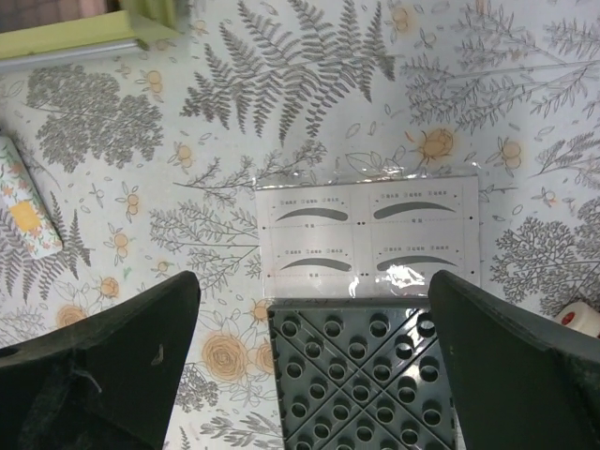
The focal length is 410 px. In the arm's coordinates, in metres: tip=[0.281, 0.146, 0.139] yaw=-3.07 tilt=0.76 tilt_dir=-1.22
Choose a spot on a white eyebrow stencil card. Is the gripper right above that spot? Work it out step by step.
White eyebrow stencil card: pixel (360, 239)
Spot straight below the gripper: (367, 227)
Error right in the image ≈ -0.005 m
Error up in the image ≈ -0.008 m
Image right, in the arm's axes = (cos(yaw), sin(yaw)) = (cos(-3.07), sin(-3.07)) = (-0.997, -0.072)
Image up, in the arm's axes = (-sin(yaw), cos(yaw)) = (0.072, -0.997)
Move = error right · image right + error up · image up = -0.005 · (-0.997, -0.072) + (-0.008) · (0.072, -0.997) = (0.004, 0.008) m
New position = tip + move = (0.281, 0.146) + (0.004, 0.008) = (0.285, 0.154) m
Length of the move = √(0.004² + 0.008²) = 0.009 m
Lined up (within 0.02 m)? 0.009 < 0.02, so yes
